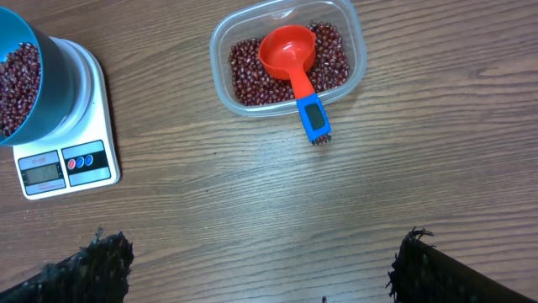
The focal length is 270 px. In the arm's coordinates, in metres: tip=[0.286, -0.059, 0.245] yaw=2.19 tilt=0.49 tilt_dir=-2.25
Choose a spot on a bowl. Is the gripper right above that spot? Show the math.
Bowl: pixel (256, 20)
Where the gripper would land: (296, 186)
Error right in the image ≈ -0.042 m
Error up in the image ≈ 0.188 m
Image right, in the arm's axes = (cos(yaw), sin(yaw)) = (cos(2.19), sin(2.19)) = (-0.580, 0.814)
Image up, in the arm's axes = (-sin(yaw), cos(yaw)) = (-0.814, -0.580)
Move = error right × image right + error up × image up = -0.042 × (-0.580, 0.814) + 0.188 × (-0.814, -0.580) = (-0.129, -0.143) m
Goal = tip + move = (0.286, -0.059) + (-0.129, -0.143) = (0.157, -0.202) m
Distance to move = √((-0.129)² + (-0.143)²) = 0.193 m
Lined up (within 0.02 m)? 0.193 ≥ 0.02, so no
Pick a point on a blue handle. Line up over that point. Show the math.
Blue handle: pixel (313, 114)
Where the gripper would land: (296, 186)
Error right in the image ≈ 0.019 m
Error up in the image ≈ 0.077 m
Image right, in the arm's axes = (cos(yaw), sin(yaw)) = (cos(2.19), sin(2.19)) = (-0.580, 0.814)
Image up, in the arm's axes = (-sin(yaw), cos(yaw)) = (-0.814, -0.580)
Move = error right × image right + error up × image up = 0.019 × (-0.580, 0.814) + 0.077 × (-0.814, -0.580) = (-0.074, -0.029) m
Goal = tip + move = (0.286, -0.059) + (-0.074, -0.029) = (0.212, -0.088) m
Distance to move = √((-0.074)² + (-0.029)²) = 0.079 m
Lined up before the move (within 0.02 m)? 0.079 ≥ 0.02, so no
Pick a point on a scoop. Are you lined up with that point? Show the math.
Scoop: pixel (287, 51)
Where the gripper would land: (296, 186)
Error right in the image ≈ -0.010 m
Error up in the image ≈ 0.165 m
Image right, in the arm's axes = (cos(yaw), sin(yaw)) = (cos(2.19), sin(2.19)) = (-0.580, 0.814)
Image up, in the arm's axes = (-sin(yaw), cos(yaw)) = (-0.814, -0.580)
Move = error right × image right + error up × image up = -0.010 × (-0.580, 0.814) + 0.165 × (-0.814, -0.580) = (-0.129, -0.104) m
Goal = tip + move = (0.286, -0.059) + (-0.129, -0.104) = (0.157, -0.163) m
Distance to move = √((-0.129)² + (-0.104)²) = 0.166 m
Lined up (within 0.02 m)? 0.166 ≥ 0.02, so no
